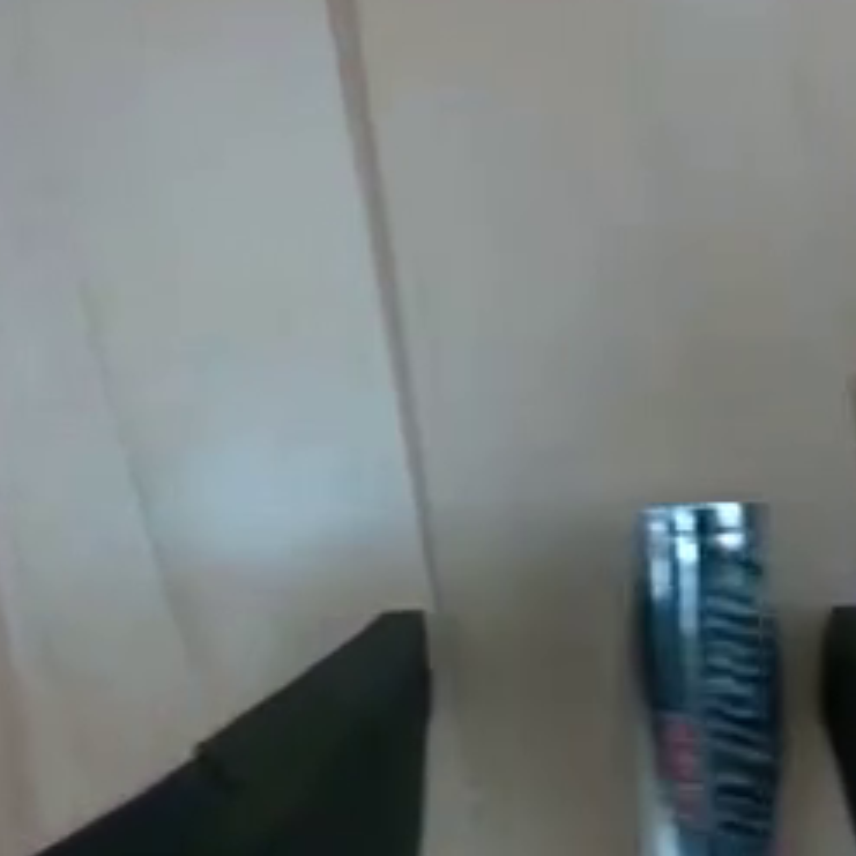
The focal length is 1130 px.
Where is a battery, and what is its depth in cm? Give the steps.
Pixel: (708, 649)
Edges: (644, 783), (779, 778)
Apparent span = sqrt((779 - 644)^2 + (783 - 778)^2) = 135 px
Real span ≈ 1.1 cm
Depth = focal length * real span / apparent span = 1130 * 1.1 / 135 = 9.2 cm
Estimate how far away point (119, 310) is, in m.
0.097
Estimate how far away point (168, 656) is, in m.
0.099
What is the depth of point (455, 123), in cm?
9.5
